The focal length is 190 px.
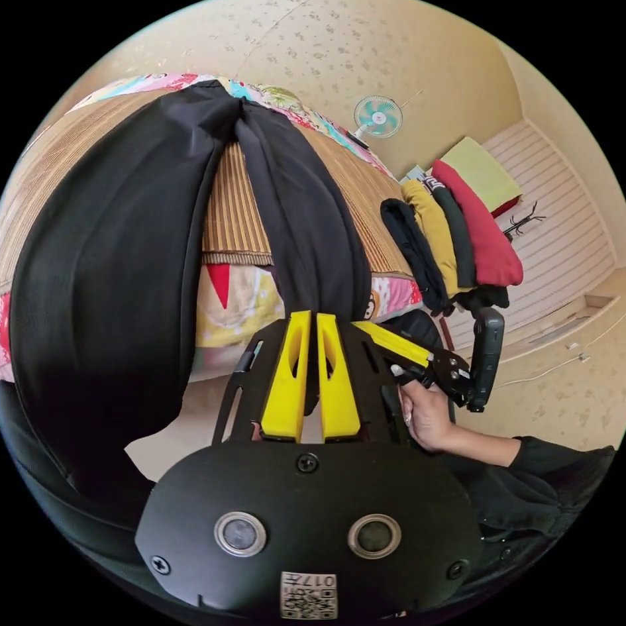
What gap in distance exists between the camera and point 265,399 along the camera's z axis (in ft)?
0.229

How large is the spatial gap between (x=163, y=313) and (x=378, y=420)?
17.7 centimetres

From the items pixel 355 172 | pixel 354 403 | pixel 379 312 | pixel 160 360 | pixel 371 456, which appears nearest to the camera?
pixel 371 456

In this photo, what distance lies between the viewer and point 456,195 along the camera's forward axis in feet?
1.244

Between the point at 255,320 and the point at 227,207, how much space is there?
0.501 ft

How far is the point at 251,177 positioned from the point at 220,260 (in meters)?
0.173

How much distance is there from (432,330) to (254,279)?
0.522 meters

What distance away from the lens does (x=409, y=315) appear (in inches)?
19.95

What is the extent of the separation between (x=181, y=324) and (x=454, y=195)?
2.220 ft

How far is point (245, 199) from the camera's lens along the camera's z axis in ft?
0.749

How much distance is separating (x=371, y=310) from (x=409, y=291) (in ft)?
0.588

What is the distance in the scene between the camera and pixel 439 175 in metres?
0.400

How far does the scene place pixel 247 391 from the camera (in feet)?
0.237

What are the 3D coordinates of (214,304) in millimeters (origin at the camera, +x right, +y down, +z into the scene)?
(-98, -9, 171)

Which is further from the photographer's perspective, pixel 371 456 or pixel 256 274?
pixel 256 274

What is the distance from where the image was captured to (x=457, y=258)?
40.9cm

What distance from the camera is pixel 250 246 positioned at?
0.204m

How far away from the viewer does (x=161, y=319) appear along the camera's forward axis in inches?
5.23

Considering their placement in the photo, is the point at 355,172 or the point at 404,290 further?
the point at 355,172

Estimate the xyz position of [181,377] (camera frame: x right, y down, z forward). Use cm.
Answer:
(-13.7, 6.6, 16.0)

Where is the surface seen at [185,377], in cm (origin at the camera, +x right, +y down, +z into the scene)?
(-13.5, 6.8, 16.5)

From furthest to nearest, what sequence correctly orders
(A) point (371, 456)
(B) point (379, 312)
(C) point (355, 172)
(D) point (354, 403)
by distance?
1. (C) point (355, 172)
2. (B) point (379, 312)
3. (D) point (354, 403)
4. (A) point (371, 456)
